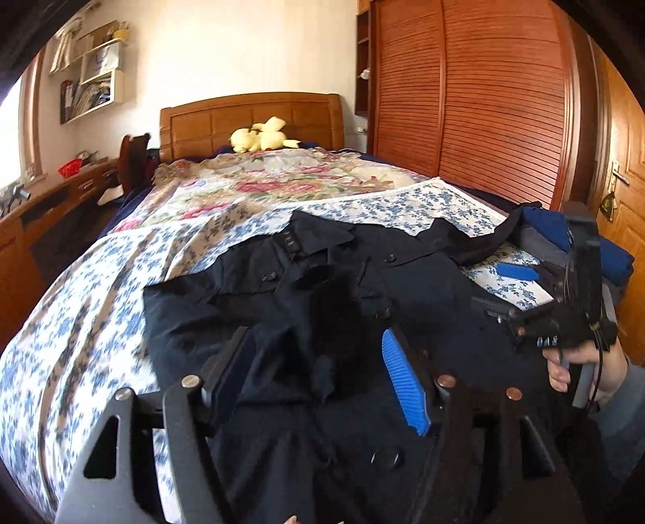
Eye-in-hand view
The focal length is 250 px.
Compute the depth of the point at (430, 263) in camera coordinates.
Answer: 43.7cm.
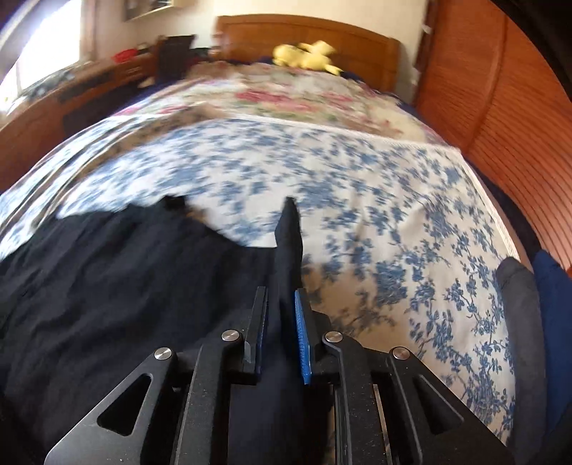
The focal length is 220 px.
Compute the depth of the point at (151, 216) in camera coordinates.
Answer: 22.4cm.
